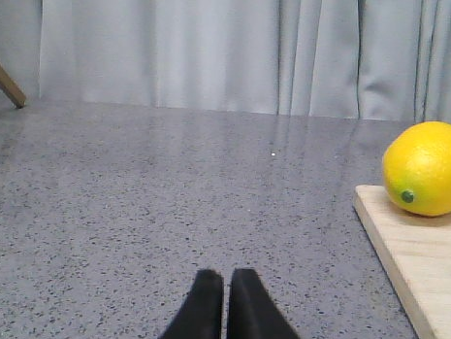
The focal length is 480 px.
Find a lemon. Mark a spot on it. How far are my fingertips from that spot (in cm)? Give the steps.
Where the fingertips would meet: at (225, 303), depth ≈ 11.6 cm
Lemon: at (433, 162), depth ≈ 33.6 cm
Ahead = object depth − fingertip depth = 33.6 − 11.6 = 22.0 cm
Right of the fingertips ≈ 14.4 cm
Down from the fingertips ≈ -3.6 cm
Straight-line distance = √(ahead² + right² + down²) = √(22.0² + 14.4² + (-3.6)²) = 26.5 cm
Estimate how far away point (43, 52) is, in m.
0.72
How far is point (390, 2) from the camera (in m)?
0.67
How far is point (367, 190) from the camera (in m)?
0.41
